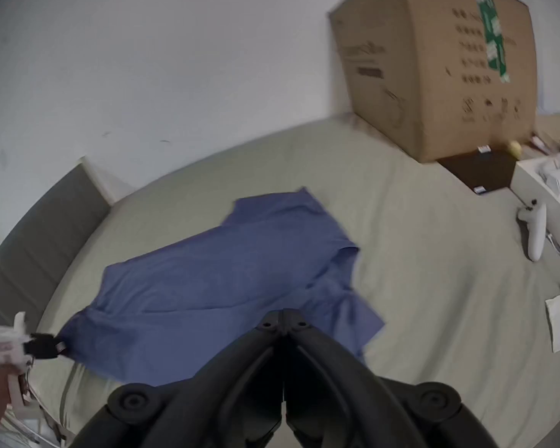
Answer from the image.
Operator: Pixel [358, 343] — depth?
A. 0.139 m
B. 0.225 m
Robot: B.
Operator: Would pixel [124, 225] be farther from the viewpoint than pixel [172, 250]?
A. No
B. Yes
Robot: B.
Operator: What's the depth of pixel [331, 114] in this frame?
A. 0.444 m
B. 0.933 m
Robot: B.
Operator: Estimate the distance from the camera to pixel [467, 282].
A. 0.224 m
B. 0.075 m
C. 0.130 m
D. 0.386 m
Robot: A.
Operator: Guess how far pixel [310, 71] is from the lens.
A. 1.759 m
B. 0.804 m
C. 0.368 m
D. 0.168 m
Robot: B.
